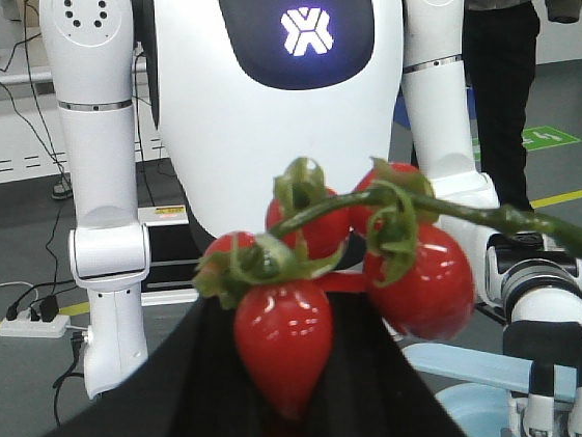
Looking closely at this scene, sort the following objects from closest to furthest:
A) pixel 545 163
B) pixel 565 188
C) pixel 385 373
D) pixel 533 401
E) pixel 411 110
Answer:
pixel 385 373 → pixel 533 401 → pixel 411 110 → pixel 565 188 → pixel 545 163

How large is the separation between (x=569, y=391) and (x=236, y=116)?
0.387 metres

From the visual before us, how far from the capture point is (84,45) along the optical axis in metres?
0.543

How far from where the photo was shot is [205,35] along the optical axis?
52.1 cm

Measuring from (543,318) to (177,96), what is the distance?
411 mm

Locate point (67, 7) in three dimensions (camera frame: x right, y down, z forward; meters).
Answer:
(-0.232, -0.219, 0.524)

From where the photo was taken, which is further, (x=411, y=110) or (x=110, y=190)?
(x=411, y=110)

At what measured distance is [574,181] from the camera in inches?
106.77

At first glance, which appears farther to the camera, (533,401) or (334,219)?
(533,401)

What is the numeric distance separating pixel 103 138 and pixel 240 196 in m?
0.177

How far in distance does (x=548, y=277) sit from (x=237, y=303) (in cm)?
41.3

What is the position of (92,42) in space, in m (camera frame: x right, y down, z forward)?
(-0.214, -0.190, 0.545)

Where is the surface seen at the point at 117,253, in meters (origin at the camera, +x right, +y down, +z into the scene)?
(-0.223, 0.045, 0.660)

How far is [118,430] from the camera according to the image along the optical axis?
7.0 cm

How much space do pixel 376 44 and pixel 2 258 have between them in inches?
84.09

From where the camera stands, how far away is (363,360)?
0.299 feet

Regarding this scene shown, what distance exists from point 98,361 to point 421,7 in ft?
2.130

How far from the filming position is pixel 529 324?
0.402 metres

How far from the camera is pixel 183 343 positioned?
94mm

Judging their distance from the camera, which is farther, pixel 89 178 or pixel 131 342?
pixel 131 342

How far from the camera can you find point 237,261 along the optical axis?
94 millimetres

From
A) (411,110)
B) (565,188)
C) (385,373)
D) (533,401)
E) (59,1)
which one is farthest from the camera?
(565,188)

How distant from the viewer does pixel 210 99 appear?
21.41 inches
